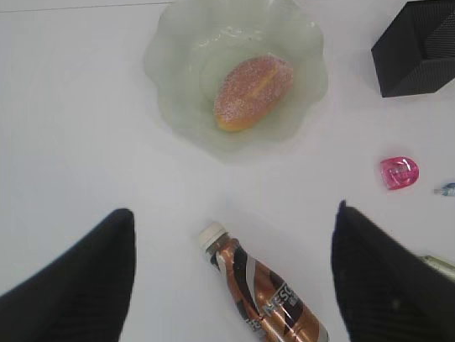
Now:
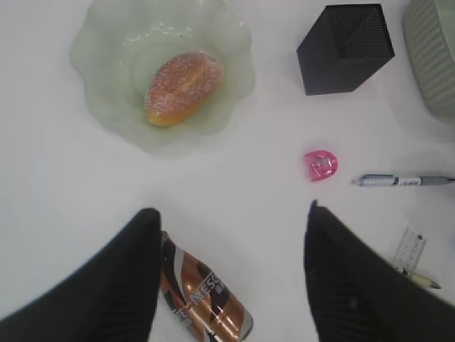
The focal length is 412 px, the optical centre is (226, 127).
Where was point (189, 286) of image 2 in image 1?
[261, 297]
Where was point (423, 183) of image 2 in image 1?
out of view
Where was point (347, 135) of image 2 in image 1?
[429, 140]
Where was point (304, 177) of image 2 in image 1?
[381, 185]
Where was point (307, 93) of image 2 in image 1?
[384, 95]
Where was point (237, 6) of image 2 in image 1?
[307, 5]
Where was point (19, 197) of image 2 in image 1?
[98, 200]
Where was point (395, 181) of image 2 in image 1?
out of view
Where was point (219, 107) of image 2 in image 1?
[290, 112]
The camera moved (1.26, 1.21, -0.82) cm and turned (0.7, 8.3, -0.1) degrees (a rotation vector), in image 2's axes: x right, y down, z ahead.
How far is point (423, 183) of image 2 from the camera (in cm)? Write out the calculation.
Match in image 1: out of view, so can't triangulate
Depth by eye: about 54.8 cm
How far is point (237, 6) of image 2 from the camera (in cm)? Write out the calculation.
Match in image 1: (307, 5)
Lens distortion: small
Without the rotation = (307, 5) rotated by (-0.7, -8.3, 0.1) degrees = (246, 13)
Parallax in x = 246 - 237 = 9 px, too small to triangulate
Depth by eye: about 59.2 cm
